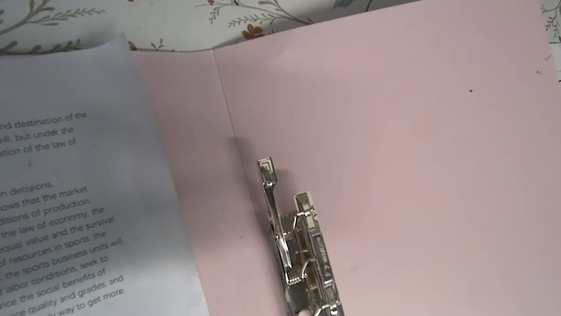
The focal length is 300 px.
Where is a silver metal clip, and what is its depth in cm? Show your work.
Location: (299, 239)
Edges: (282, 277), (330, 265)
Size in pixels = √((330 − 282)² + (277 − 265)²) = 49 px
True size ≈ 2.8 cm
Depth = focal length × true size / size in pixels = 300 × 2.8 / 49 = 17.1 cm
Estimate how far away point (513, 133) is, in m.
0.234
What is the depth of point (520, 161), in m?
0.233
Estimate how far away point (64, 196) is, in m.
0.147
